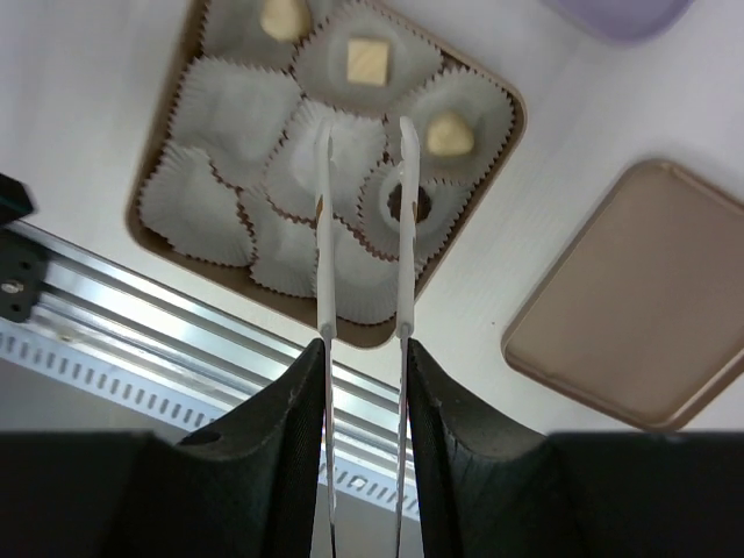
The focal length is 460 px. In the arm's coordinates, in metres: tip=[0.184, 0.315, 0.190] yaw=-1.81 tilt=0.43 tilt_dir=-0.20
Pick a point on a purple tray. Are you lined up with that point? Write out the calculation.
Purple tray: pixel (629, 22)
Spot straight below the gripper: (369, 208)
Gap right in the image ≈ 0.156 m
Gap up in the image ≈ 0.109 m
Image right, in the arm's axes = (cos(yaw), sin(yaw)) = (cos(-1.81), sin(-1.81)) = (-0.237, -0.972)
Image up, in the arm's axes = (-sin(yaw), cos(yaw)) = (0.972, -0.237)
Move = gap right * image right + gap up * image up = 0.156 * (-0.237, -0.972) + 0.109 * (0.972, -0.237) = (0.069, -0.177) m
Goal = tip + move = (0.184, 0.315) + (0.069, -0.177) = (0.253, 0.138) m
Length of the move = sqrt(0.069^2 + (-0.177)^2) = 0.190 m
Lined up (within 0.02 m)? 0.190 >= 0.02, so no
